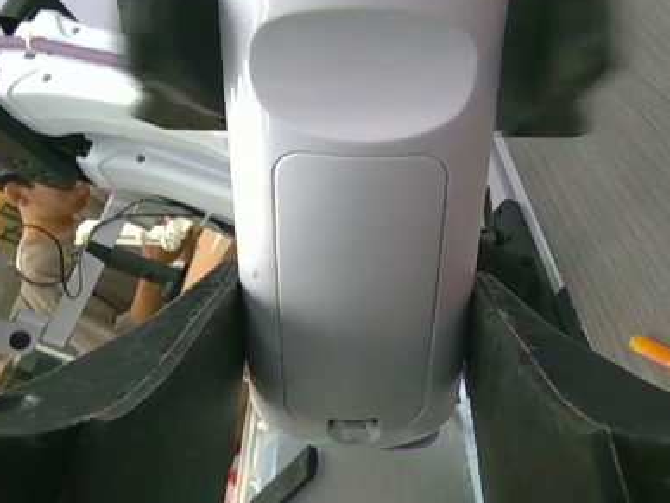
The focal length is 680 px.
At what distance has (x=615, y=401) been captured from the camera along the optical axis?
0.244 feet

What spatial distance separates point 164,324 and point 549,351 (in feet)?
0.190

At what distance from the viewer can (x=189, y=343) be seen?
98 millimetres

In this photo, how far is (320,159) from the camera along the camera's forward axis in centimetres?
10.3

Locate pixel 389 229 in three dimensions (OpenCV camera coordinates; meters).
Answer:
(0.009, -0.004, 0.110)

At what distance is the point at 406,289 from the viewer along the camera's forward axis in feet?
0.380

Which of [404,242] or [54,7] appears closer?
[404,242]

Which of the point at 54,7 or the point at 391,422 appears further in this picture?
the point at 54,7

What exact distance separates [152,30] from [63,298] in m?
0.776

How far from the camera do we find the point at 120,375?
0.086 meters

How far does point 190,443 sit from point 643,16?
0.540 metres

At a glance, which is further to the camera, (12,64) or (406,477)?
(406,477)

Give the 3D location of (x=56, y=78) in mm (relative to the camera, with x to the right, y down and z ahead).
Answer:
(-156, -97, 378)

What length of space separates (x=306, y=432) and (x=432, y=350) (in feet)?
0.100

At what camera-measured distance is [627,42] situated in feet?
1.701

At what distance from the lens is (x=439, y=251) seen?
0.112 meters

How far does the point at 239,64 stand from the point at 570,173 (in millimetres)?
469

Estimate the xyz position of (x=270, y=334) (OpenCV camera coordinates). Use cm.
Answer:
(-1.1, 1.5, 12.2)

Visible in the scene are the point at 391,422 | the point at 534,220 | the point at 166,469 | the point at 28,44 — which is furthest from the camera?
the point at 534,220

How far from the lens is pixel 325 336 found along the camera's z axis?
0.397ft

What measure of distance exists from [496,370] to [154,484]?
0.051 metres

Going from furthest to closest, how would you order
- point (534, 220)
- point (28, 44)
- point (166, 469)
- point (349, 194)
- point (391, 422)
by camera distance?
point (534, 220), point (28, 44), point (391, 422), point (349, 194), point (166, 469)

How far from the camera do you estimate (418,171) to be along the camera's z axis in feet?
0.342
